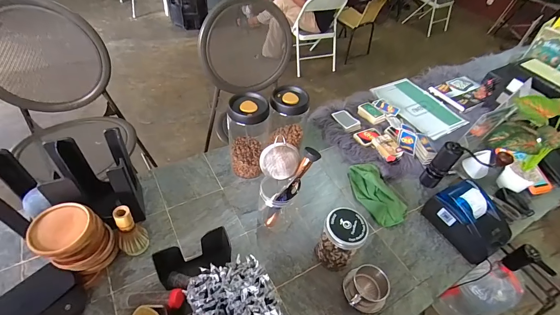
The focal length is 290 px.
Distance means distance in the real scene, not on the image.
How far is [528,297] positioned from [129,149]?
2.23 m

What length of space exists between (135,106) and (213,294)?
256.2cm

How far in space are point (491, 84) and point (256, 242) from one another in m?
1.12

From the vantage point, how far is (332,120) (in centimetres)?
102.1

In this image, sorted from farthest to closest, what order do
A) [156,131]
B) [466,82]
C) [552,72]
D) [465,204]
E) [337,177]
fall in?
[156,131]
[466,82]
[552,72]
[337,177]
[465,204]

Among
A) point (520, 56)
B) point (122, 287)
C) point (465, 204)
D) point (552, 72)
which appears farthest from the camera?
point (520, 56)

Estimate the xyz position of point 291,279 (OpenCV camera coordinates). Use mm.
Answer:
(26, 273, 646)

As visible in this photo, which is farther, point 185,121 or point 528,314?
point 185,121

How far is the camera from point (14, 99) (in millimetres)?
1148

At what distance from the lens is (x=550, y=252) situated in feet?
5.03

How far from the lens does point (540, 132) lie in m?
0.77

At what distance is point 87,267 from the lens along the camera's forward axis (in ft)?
1.89

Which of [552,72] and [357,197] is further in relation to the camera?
[552,72]

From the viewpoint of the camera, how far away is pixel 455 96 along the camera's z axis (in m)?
1.20

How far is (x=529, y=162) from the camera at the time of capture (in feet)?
2.77

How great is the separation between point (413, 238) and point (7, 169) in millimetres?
935

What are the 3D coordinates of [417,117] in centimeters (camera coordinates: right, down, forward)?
(53.7, -15.7, 112.2)

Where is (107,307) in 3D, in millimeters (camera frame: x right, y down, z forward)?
(-344, 299, 575)

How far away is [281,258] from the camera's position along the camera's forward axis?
672mm

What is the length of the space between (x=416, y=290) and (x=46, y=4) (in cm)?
150.8

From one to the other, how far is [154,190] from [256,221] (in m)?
0.29

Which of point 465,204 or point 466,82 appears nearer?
point 465,204

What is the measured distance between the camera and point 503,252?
1.48m
